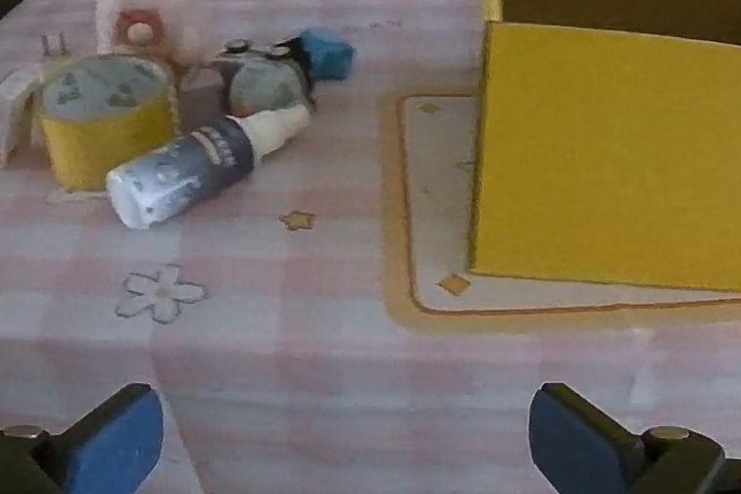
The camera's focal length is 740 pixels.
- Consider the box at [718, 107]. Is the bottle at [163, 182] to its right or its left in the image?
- left
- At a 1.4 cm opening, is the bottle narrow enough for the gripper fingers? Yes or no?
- no
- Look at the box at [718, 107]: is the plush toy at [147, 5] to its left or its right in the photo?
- left
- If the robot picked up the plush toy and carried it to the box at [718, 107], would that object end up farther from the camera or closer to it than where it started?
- closer
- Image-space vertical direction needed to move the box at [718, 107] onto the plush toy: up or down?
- up
